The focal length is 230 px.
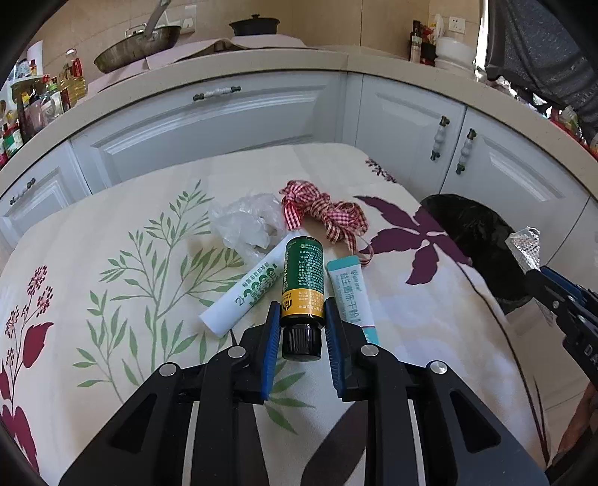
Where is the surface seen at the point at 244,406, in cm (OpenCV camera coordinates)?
(-3.2, 8.6, 10.2)

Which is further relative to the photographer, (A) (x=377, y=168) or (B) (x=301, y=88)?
(B) (x=301, y=88)

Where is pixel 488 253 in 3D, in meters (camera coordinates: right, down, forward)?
(0.409, 0.005, 0.380)

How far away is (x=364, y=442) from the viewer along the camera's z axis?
8.8 cm

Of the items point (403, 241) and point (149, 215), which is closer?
point (403, 241)

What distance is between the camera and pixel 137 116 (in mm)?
354

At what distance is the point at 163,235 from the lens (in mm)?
194

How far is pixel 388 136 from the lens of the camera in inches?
22.28

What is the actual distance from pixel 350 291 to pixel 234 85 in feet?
1.832

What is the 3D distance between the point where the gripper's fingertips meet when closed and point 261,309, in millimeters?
31

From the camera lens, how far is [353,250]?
6.89 inches

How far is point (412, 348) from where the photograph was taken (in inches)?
4.94

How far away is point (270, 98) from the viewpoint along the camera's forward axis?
1.690ft

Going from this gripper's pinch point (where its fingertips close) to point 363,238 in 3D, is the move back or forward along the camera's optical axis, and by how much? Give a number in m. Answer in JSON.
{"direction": "forward", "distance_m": 0.061}

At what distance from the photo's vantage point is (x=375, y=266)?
171mm

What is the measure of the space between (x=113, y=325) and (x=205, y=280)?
0.088 metres

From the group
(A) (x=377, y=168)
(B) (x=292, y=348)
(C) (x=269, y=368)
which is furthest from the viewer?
(A) (x=377, y=168)

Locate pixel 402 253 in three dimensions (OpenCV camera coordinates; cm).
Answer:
(8.4, 0.2, 18.0)

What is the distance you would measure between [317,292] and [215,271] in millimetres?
90

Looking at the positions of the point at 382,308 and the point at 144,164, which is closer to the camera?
the point at 382,308

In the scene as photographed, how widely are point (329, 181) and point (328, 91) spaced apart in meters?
0.526

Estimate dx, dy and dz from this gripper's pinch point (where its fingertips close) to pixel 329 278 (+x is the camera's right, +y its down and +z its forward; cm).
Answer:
(2.0, -1.5, 3.4)

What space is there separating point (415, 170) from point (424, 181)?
4.0cm

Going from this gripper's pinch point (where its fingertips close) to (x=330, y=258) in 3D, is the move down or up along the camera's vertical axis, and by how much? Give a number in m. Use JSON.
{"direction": "up", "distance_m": 0.029}

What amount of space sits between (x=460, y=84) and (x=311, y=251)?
1.649ft

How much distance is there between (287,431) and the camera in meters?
0.094

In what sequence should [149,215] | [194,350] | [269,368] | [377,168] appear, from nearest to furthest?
[269,368], [194,350], [149,215], [377,168]
